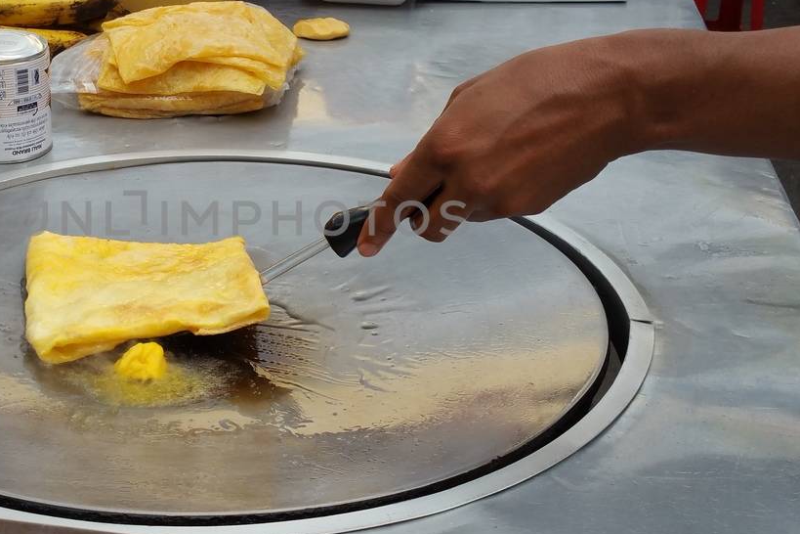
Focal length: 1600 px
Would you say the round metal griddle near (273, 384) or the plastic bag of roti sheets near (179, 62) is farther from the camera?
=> The plastic bag of roti sheets.
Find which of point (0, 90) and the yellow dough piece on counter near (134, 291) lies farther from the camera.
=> Point (0, 90).
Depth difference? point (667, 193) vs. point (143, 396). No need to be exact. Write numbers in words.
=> Twenty-three centimetres.
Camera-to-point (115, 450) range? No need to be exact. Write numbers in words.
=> Eighty-three centimetres.
